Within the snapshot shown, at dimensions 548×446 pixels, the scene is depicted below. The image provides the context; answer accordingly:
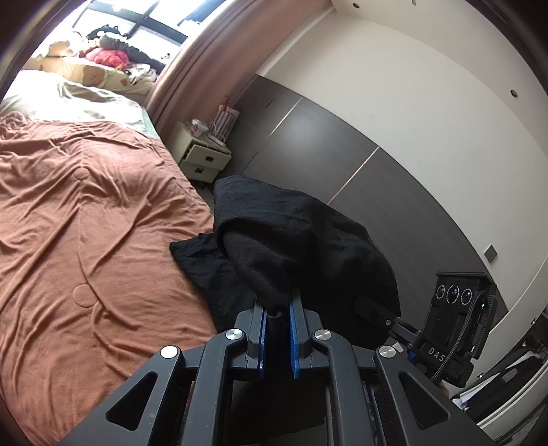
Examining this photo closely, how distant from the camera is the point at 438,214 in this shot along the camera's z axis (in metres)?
0.946

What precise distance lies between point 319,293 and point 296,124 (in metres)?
1.512

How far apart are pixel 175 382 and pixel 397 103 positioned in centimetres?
156.5

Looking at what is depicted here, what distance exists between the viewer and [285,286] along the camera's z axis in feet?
0.360

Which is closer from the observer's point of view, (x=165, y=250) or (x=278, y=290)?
(x=278, y=290)

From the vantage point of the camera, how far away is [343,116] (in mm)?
1195

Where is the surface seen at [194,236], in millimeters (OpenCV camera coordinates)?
(-233, -5, 582)

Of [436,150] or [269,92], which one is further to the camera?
[269,92]

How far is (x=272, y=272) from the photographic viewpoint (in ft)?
0.365

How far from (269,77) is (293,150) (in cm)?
81.4

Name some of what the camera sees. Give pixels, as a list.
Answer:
- bed [85,205]

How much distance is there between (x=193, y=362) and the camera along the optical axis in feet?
0.210

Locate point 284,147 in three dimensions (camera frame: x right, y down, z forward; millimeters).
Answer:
(64, -654, 1426)

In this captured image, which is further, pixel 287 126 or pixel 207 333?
pixel 287 126

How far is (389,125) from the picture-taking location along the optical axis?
1050mm

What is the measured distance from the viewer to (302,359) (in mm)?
70

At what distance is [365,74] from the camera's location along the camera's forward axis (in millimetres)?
1080

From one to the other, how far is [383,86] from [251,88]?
111.7 centimetres
